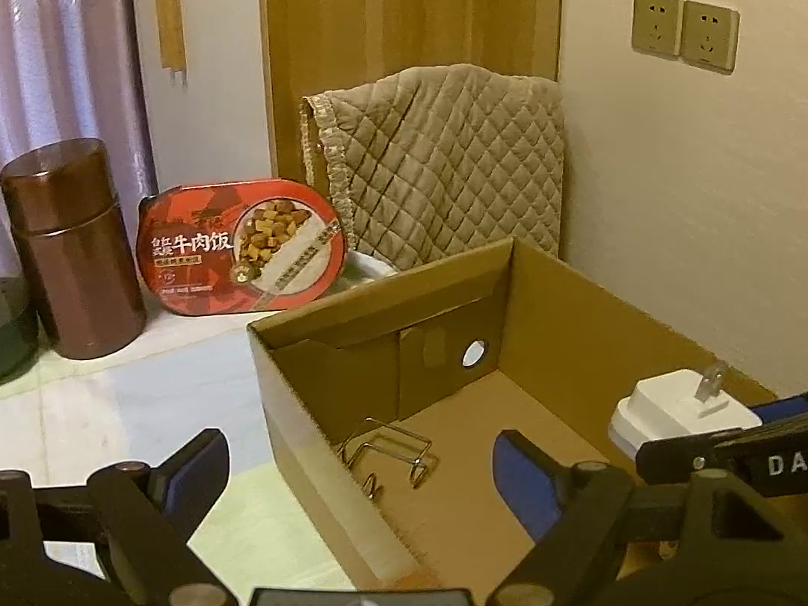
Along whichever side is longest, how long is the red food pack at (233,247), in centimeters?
21.0 cm.

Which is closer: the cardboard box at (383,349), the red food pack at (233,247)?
The cardboard box.

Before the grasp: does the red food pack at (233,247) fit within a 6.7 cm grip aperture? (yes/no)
No.

